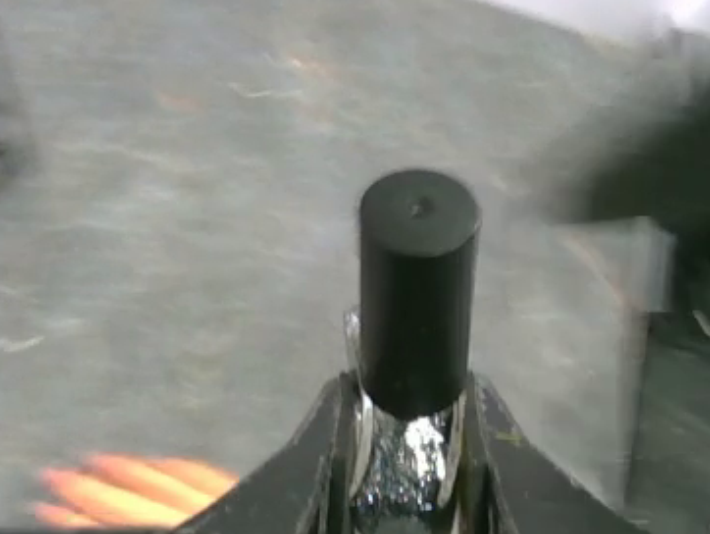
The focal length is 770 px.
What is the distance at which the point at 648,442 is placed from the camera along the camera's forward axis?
0.452 meters

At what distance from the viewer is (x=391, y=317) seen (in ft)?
0.308

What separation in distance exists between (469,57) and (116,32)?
0.974ft

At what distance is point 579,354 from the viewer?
491mm

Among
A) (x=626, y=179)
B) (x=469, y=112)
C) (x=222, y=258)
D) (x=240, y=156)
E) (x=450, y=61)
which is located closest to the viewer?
(x=626, y=179)

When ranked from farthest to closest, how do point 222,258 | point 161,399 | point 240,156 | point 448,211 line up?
point 240,156 > point 222,258 > point 161,399 > point 448,211

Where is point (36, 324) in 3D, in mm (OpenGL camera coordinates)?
(-185, -34, -465)

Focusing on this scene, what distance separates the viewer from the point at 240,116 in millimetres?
600

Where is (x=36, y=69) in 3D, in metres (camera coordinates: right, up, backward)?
(-0.239, 0.148, -0.607)

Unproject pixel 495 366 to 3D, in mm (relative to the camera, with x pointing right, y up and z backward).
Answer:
(89, -63, -479)

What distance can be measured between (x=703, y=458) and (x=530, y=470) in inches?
16.22

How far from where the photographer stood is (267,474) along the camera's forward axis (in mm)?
96

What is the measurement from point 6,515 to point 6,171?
24.1 cm

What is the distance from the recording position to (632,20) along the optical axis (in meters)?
0.770

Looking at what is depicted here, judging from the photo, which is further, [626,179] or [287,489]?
[626,179]

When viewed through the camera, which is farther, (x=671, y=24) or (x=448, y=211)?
(x=671, y=24)

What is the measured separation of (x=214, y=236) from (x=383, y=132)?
0.547 feet

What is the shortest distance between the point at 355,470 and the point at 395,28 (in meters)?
0.648

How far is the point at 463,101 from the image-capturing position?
2.116 feet

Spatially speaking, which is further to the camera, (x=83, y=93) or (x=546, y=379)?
(x=83, y=93)

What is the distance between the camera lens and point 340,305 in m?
0.496

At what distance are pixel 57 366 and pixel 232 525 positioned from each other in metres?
0.402

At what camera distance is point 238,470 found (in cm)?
42.0
